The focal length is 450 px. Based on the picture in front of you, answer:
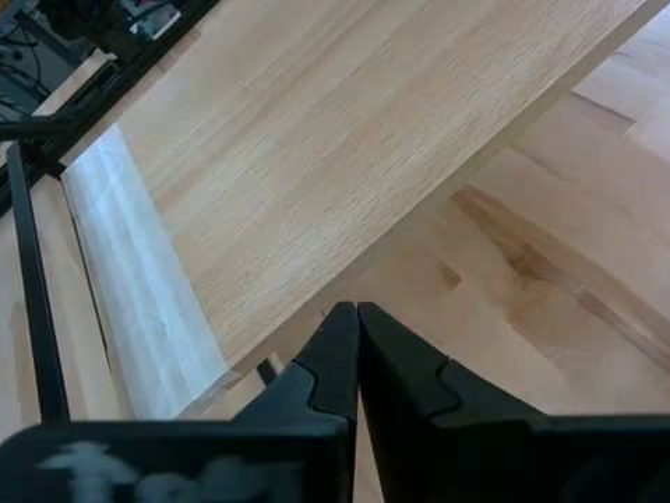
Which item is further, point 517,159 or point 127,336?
point 517,159

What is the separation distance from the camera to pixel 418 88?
0.180m

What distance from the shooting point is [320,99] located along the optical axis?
203mm

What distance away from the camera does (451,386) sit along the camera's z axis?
0.068 meters

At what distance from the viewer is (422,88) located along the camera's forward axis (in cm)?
17.9

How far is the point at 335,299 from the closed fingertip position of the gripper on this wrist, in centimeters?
5.8

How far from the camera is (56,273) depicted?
19.85 inches

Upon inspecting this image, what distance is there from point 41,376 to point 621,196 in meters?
0.305

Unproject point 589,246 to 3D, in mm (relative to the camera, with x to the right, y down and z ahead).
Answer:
(148, -3, 268)

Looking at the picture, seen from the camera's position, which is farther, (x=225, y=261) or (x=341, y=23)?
(x=341, y=23)

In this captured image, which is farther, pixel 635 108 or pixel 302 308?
pixel 635 108

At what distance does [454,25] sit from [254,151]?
10.0cm

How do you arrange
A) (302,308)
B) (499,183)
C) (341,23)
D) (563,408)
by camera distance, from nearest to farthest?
1. (302,308)
2. (341,23)
3. (563,408)
4. (499,183)

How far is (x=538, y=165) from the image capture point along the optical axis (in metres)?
0.304

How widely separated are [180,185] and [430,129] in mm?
124

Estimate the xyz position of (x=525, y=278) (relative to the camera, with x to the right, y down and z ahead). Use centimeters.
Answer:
(11.4, 1.6, 27.6)

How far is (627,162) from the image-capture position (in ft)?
0.914

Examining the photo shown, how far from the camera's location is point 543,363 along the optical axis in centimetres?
25.2

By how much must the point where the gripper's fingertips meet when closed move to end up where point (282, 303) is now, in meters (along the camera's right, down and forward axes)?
(-0.026, 0.000, 0.056)

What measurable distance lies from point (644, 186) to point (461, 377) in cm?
26.1

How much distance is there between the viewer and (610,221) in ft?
0.881

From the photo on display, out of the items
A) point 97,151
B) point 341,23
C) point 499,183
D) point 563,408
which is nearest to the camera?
point 341,23

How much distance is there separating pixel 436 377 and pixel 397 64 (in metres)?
0.155

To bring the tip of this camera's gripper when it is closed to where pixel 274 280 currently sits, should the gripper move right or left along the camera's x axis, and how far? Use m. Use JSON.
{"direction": "left", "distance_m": 0.030}

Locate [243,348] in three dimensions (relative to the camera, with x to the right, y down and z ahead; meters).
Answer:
(-0.033, 0.035, 0.165)

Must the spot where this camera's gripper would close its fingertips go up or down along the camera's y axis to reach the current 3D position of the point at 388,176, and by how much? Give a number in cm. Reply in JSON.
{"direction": "up", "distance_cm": 4.6}

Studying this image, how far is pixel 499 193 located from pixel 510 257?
1.90 inches
